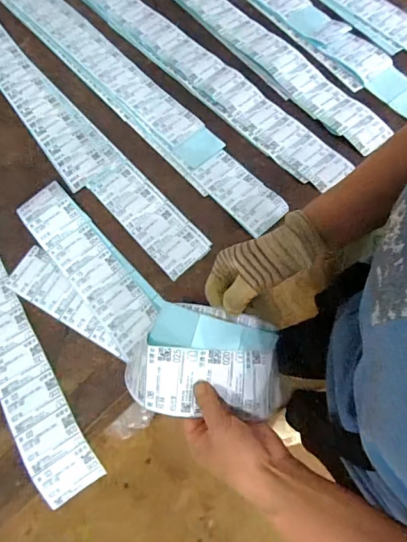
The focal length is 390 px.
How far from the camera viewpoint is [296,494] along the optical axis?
34.4 centimetres

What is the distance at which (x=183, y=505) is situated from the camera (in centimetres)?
116.0

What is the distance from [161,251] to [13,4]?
0.611 m

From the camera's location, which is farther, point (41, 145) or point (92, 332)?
point (41, 145)

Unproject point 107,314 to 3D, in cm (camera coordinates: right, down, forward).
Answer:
(-13.3, 5.7, 54.5)

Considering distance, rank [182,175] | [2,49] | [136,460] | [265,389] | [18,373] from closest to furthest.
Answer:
1. [265,389]
2. [18,373]
3. [182,175]
4. [2,49]
5. [136,460]

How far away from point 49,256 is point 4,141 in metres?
0.236

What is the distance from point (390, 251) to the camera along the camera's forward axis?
0.265 meters

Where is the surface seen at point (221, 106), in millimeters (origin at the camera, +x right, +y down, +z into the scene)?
(31, -287, 642)

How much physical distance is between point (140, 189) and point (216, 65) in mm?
278

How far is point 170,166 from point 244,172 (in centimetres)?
12.1

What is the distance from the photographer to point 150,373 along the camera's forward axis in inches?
16.12

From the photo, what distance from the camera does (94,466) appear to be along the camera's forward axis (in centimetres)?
51.0

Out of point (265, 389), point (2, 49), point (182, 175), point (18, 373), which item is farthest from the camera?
point (2, 49)

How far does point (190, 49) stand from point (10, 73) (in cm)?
33.1

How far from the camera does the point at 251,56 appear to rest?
66.7 cm

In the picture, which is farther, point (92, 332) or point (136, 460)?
point (136, 460)

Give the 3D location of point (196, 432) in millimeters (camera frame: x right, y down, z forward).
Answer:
(-7, 158, 405)

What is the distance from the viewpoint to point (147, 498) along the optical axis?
116.9 cm

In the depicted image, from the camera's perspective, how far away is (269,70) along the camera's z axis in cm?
65.8

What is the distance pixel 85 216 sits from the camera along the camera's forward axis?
0.576 metres

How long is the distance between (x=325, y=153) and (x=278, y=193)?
10.9 cm

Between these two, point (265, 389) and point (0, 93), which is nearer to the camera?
point (265, 389)
